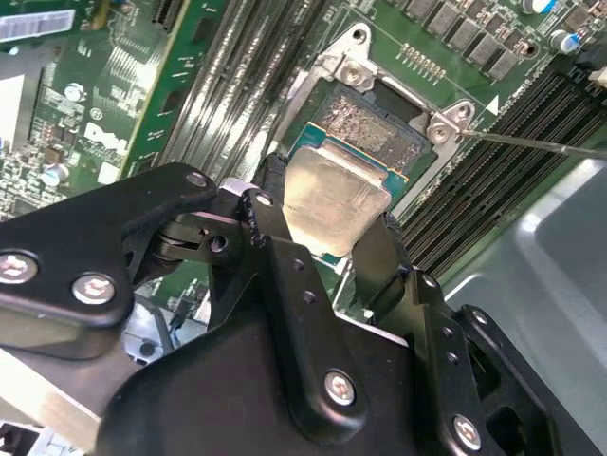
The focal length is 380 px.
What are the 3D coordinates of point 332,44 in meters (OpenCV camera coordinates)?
(0.012, -0.072, 0.148)

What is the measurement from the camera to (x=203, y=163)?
0.178 metres

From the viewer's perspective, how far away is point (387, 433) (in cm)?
6.6

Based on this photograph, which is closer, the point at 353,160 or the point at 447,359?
the point at 447,359

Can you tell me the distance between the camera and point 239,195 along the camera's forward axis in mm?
119

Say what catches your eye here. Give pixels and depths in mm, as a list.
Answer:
- cpu (337, 195): 144 mm
- thin metal lever rod (541, 142): 164 mm

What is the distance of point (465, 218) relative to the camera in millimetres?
189

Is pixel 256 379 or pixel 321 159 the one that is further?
pixel 321 159

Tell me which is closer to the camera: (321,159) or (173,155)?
(321,159)

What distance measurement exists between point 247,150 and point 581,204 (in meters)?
0.154

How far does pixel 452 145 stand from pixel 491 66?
0.115ft

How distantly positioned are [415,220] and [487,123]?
0.181 ft

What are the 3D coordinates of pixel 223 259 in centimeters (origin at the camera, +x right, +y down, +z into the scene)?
(-2.2, 0.9, 10.6)

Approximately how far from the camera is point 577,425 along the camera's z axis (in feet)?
0.285

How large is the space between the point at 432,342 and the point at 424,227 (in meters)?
0.116

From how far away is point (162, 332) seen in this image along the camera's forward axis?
0.698 ft

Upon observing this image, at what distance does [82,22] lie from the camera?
129mm

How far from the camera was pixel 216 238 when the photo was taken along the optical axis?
10.6cm
